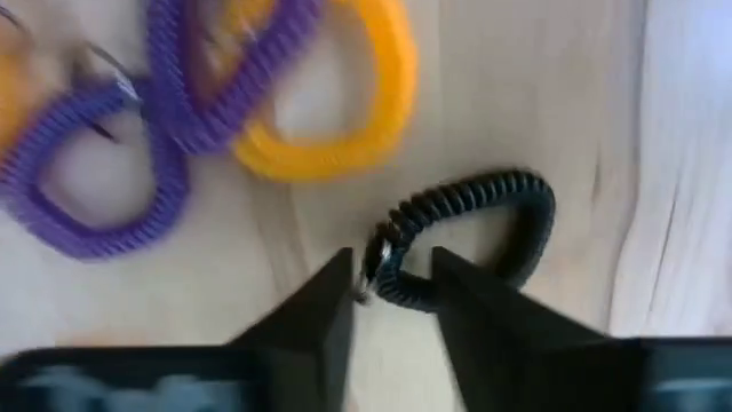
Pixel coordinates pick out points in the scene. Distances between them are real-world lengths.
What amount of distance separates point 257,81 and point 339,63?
0.068ft

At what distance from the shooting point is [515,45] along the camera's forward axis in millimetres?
94

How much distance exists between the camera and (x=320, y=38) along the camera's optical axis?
0.09m

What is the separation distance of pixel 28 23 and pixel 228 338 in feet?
0.33

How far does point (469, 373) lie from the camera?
7.9cm

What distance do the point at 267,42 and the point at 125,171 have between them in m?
0.06

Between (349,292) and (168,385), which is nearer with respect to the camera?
(168,385)

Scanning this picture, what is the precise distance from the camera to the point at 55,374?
35 millimetres

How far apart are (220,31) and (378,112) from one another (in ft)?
0.14

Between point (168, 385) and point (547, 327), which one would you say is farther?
point (547, 327)

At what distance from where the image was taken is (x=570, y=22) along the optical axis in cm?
9.2

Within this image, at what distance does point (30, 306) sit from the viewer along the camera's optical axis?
116 mm

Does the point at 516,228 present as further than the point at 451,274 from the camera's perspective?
Yes

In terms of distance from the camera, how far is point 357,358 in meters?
0.13

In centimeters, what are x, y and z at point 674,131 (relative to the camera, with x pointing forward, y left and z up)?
(10.3, -8.7, 2.0)

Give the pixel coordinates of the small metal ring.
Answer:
(386, 248)

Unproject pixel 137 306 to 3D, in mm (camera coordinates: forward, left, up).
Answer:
(117, 72, -32)

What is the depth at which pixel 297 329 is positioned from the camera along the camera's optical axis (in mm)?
62
